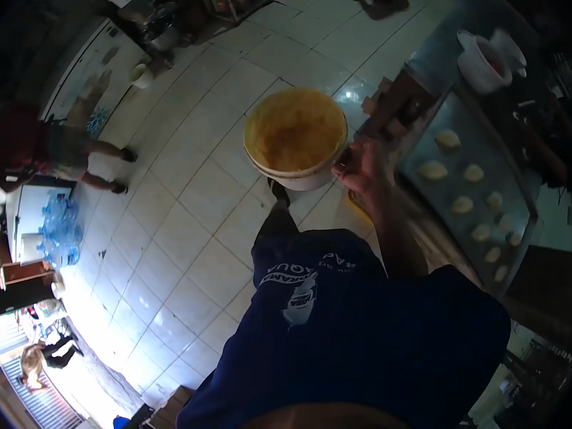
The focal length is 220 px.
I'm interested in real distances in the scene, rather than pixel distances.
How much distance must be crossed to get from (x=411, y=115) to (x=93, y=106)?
276.8cm

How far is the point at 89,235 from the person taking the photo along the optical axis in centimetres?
168.9

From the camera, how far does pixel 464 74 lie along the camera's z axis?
51.5 centimetres

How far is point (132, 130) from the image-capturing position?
156.3 centimetres

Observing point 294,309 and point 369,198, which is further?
point 369,198

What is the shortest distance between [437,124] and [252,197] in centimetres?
123.0

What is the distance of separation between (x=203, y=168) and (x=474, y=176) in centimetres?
159.7

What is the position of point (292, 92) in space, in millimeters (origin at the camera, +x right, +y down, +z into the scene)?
(17, -296, 475)

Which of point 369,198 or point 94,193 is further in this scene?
point 94,193

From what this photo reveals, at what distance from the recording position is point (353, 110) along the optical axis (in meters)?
1.47

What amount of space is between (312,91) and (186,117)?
1477 mm

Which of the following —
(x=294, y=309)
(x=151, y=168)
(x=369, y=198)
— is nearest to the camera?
(x=294, y=309)

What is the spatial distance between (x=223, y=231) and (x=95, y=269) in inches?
70.12

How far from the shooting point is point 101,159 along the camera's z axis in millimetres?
1543

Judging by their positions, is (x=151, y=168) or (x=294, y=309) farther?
(x=151, y=168)

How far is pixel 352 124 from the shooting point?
149.4 cm

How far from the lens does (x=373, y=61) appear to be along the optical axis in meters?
1.41

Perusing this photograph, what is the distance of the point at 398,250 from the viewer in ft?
1.24

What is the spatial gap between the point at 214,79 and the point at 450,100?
169.4 cm

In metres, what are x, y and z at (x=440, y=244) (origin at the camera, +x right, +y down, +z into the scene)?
(0.545, 0.109, 0.630)

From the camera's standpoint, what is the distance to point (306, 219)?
149.7 cm

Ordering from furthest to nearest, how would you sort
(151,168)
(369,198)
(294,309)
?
(151,168) → (369,198) → (294,309)

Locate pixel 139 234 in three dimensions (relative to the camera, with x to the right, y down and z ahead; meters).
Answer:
(-1.278, 0.179, 1.612)
